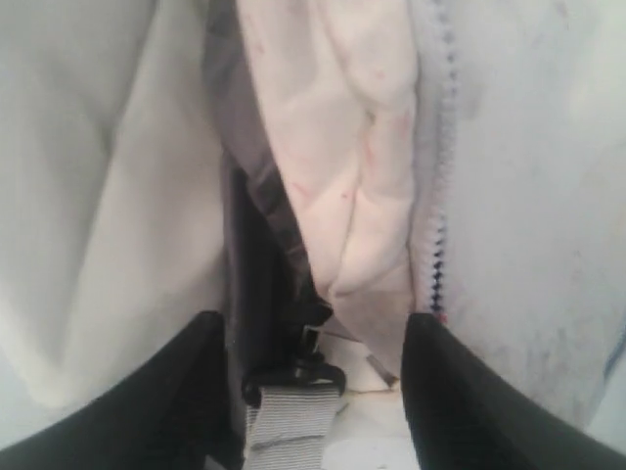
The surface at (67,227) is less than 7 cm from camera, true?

no

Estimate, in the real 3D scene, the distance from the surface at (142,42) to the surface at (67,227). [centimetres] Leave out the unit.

6.3

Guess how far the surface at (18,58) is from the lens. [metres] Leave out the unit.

0.137

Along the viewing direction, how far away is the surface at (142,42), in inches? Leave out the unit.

5.9

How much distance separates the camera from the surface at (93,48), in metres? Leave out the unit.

0.143

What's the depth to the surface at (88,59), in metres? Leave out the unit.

0.143

